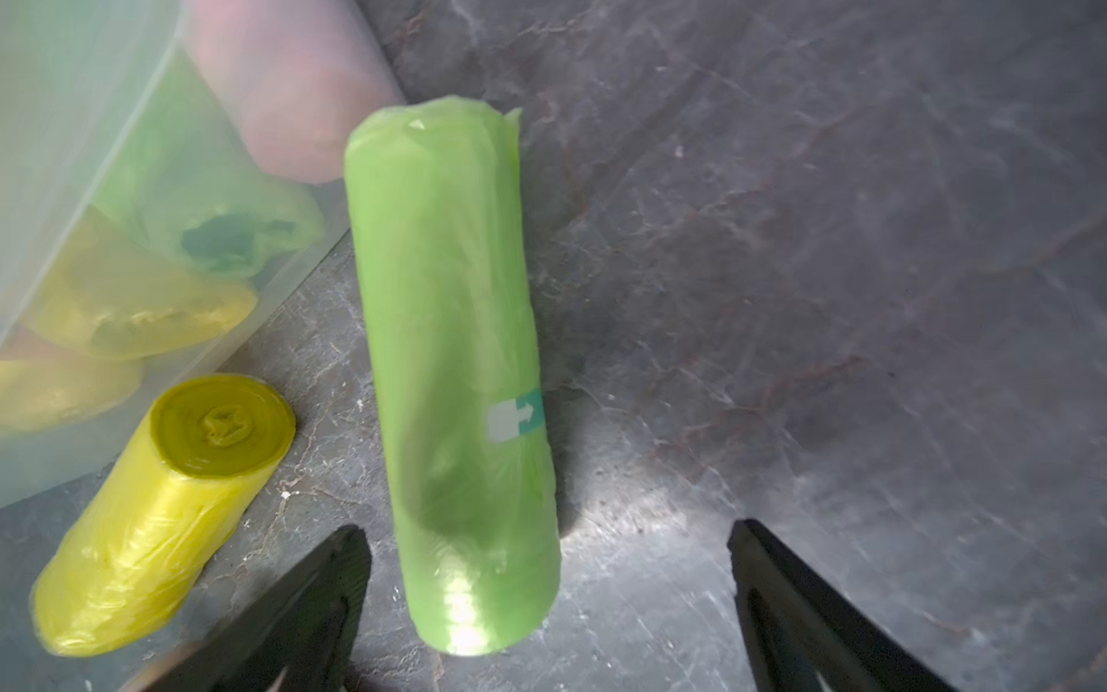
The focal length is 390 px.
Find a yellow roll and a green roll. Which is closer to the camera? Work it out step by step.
Yellow roll: pixel (205, 450), depth: about 14.4 cm
Green roll: pixel (432, 157), depth: about 9.9 cm
Compare the depths: 9.9 < 14.4
Answer: green roll
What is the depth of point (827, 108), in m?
0.11
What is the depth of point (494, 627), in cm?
10.7
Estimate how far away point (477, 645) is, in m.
0.11
